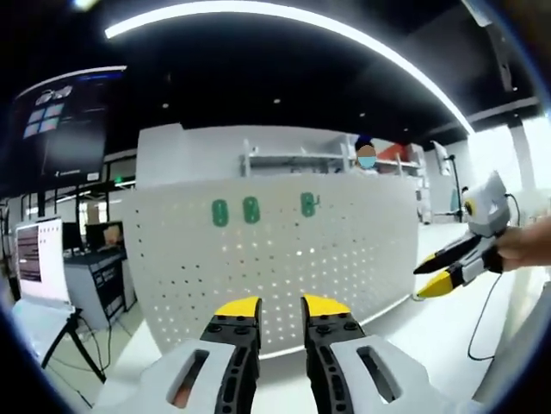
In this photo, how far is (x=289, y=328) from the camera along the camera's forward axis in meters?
0.317

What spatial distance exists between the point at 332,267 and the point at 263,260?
0.143 metres

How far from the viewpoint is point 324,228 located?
13.40 inches

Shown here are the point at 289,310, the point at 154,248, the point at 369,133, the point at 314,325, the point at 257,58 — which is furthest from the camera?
the point at 369,133

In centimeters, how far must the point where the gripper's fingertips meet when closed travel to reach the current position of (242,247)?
18.4

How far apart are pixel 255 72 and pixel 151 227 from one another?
2260mm

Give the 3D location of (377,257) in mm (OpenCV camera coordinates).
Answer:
(234, 110, 379)

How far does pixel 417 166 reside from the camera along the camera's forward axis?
3.466m

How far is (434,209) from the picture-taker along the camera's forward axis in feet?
11.646

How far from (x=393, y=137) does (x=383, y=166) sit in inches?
43.51

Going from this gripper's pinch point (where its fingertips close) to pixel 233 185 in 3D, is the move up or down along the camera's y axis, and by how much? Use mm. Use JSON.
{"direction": "up", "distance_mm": 94}

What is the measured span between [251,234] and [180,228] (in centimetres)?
12.2

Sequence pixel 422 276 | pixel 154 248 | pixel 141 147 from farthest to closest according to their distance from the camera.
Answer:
pixel 141 147, pixel 422 276, pixel 154 248

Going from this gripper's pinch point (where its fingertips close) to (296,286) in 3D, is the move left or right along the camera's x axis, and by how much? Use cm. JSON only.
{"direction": "right", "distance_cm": 3.6}

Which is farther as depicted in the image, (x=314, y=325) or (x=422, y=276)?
(x=422, y=276)

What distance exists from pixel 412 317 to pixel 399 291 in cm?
10.2

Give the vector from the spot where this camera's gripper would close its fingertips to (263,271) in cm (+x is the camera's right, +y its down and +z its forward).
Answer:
(-2.4, 5.4, 18.3)

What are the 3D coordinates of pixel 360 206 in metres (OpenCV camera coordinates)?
(0.175, -0.009, 0.367)

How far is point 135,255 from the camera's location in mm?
245

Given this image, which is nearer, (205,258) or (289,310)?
(205,258)

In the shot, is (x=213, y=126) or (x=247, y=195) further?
(x=213, y=126)

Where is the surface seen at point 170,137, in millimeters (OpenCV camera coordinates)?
(-1731, -1165, 2373)

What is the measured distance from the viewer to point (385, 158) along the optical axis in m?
3.549

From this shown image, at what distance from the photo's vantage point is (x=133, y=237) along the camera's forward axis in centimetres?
24.6

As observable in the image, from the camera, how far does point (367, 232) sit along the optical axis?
1.215 ft

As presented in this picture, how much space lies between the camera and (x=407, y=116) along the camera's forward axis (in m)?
2.655

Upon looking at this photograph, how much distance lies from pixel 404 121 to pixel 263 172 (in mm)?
3139
